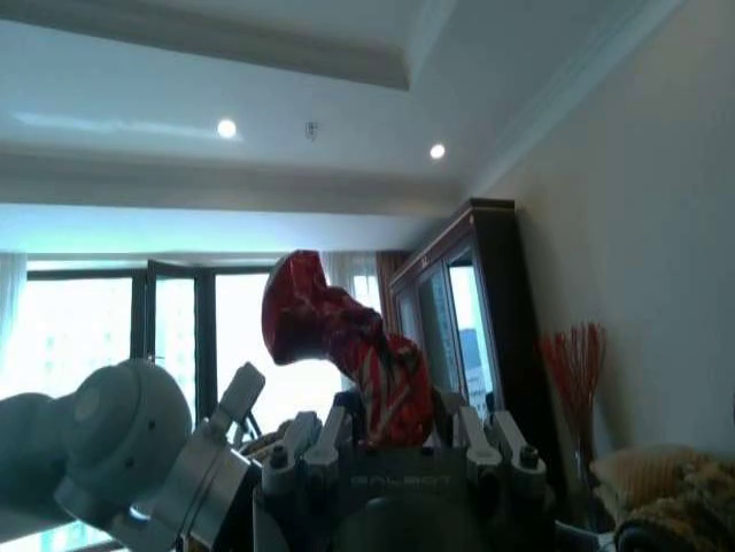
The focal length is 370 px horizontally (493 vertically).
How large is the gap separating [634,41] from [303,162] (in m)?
2.19

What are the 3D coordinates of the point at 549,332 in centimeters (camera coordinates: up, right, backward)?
(-27.3, 126.9, -264.9)

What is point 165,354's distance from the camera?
360.8 centimetres

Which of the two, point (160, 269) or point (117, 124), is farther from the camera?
point (160, 269)

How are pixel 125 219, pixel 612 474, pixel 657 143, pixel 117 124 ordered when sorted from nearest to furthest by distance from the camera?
pixel 612 474
pixel 657 143
pixel 117 124
pixel 125 219

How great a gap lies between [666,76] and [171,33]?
2562mm

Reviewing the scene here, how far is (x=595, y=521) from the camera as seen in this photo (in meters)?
1.87

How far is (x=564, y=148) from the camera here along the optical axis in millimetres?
2516

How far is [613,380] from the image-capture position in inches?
86.77

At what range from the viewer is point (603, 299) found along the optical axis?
7.443ft

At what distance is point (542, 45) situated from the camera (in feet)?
7.58

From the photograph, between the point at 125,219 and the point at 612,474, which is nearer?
the point at 612,474

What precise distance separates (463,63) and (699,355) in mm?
1733

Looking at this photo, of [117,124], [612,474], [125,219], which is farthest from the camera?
[125,219]

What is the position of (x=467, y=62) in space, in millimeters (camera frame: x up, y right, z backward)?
(1033, 609, -2343)

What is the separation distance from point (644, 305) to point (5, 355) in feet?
14.43

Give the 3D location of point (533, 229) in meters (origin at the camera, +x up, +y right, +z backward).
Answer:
(0.293, 1.212, -2.784)

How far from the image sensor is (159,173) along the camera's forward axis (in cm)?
266.1

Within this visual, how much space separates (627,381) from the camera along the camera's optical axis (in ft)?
6.97

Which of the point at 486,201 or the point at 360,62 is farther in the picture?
the point at 486,201

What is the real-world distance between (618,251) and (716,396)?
0.71 meters

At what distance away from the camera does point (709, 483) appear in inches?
46.40

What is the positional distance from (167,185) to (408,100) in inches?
70.04
